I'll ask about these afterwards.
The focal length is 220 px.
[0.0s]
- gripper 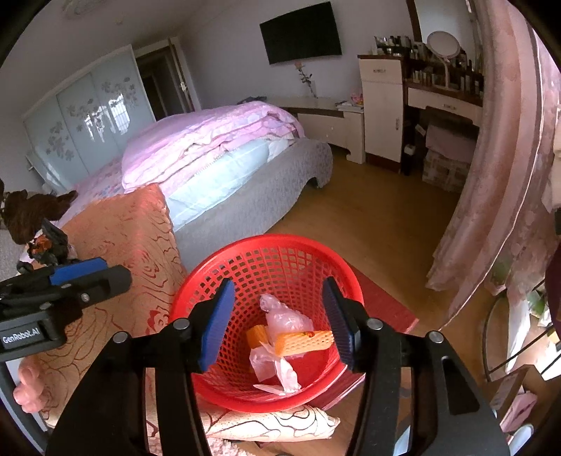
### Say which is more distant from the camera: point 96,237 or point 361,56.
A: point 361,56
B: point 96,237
A

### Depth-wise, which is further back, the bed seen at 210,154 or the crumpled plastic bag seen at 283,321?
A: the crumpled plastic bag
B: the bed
B

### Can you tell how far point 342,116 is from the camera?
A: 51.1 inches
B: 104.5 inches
A

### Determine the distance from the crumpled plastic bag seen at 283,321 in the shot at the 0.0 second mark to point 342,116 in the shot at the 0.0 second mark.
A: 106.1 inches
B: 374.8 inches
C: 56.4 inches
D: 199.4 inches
C

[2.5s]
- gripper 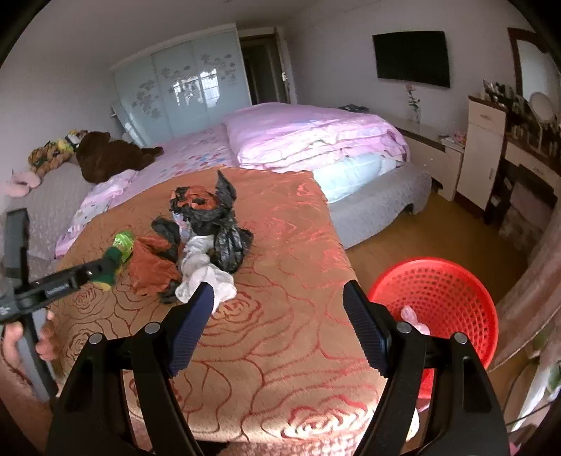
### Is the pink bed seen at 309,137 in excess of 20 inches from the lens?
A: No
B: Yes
B

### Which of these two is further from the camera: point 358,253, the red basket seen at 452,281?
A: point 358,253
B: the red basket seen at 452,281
A

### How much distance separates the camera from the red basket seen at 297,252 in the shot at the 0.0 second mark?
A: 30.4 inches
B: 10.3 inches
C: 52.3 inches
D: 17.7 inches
B

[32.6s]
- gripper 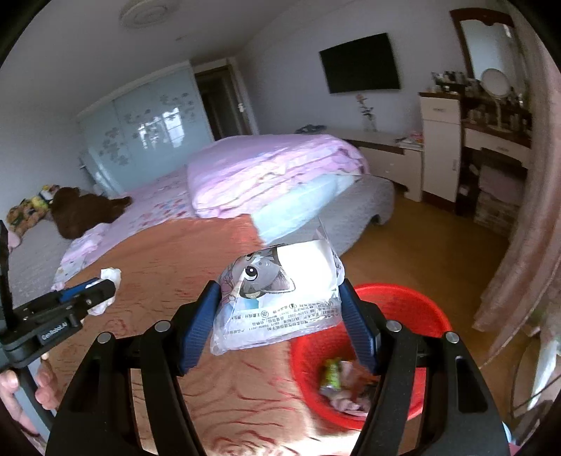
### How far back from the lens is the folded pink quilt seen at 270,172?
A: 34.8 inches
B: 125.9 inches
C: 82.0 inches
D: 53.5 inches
A

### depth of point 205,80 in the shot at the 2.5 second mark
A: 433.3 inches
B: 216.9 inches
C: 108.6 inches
C

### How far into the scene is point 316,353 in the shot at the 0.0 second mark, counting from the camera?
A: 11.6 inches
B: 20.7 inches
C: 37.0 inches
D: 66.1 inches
A

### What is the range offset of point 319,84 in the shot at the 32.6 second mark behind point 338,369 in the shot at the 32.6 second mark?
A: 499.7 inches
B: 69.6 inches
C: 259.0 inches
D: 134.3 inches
B

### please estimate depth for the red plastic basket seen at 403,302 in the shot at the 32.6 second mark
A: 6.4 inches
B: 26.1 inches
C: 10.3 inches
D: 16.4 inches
C

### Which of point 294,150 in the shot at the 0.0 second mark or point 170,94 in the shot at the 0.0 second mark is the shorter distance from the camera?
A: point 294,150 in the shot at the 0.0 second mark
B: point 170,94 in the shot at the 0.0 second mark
A

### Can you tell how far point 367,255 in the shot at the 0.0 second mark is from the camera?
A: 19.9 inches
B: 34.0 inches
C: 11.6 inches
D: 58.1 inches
B

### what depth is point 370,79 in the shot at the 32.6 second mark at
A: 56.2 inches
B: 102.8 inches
A

